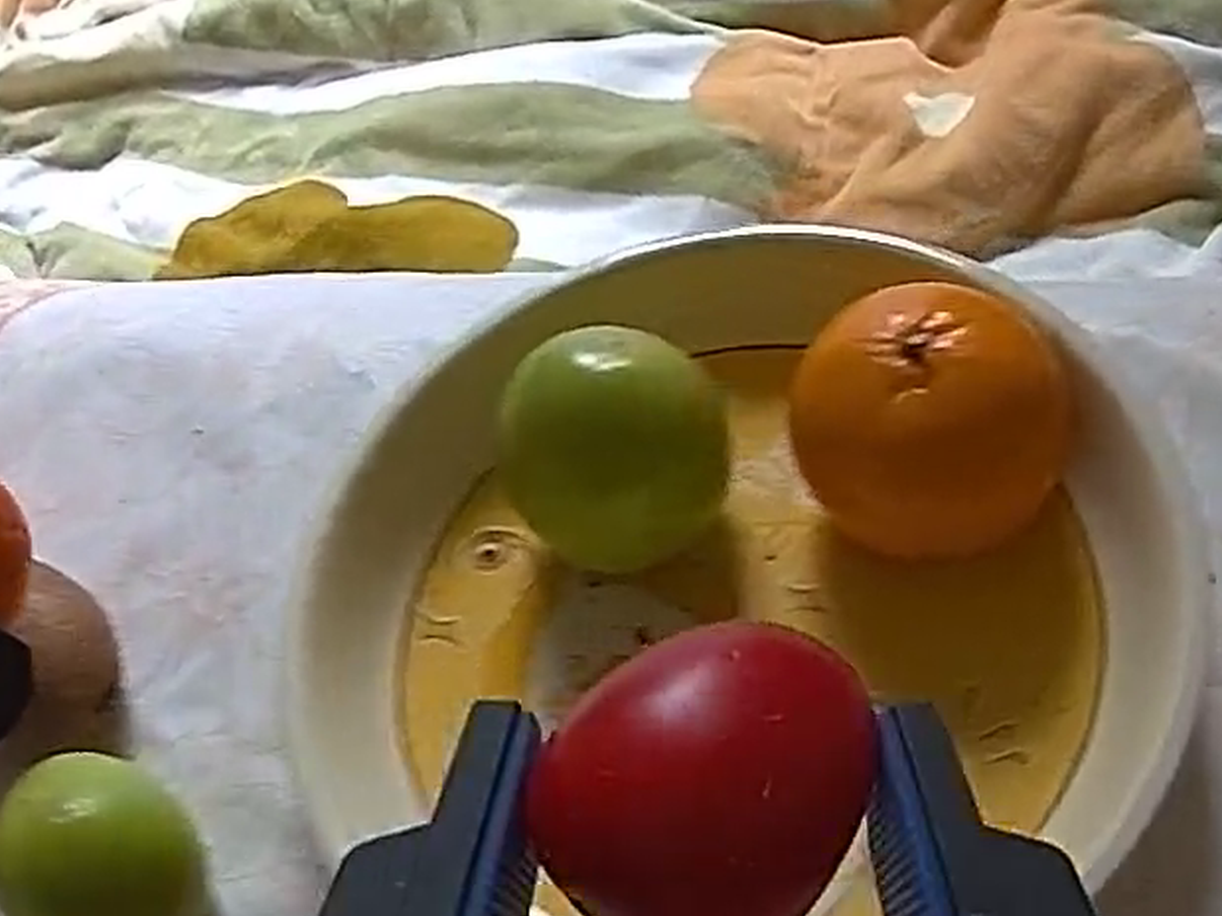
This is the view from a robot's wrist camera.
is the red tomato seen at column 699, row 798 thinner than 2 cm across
No.
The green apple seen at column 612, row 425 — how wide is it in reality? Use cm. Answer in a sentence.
The green apple seen at column 612, row 425 has a width of 5.0 cm.
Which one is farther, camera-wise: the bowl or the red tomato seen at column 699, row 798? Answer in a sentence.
Of the bowl and the red tomato seen at column 699, row 798, the more distant from the viewpoint is the bowl.
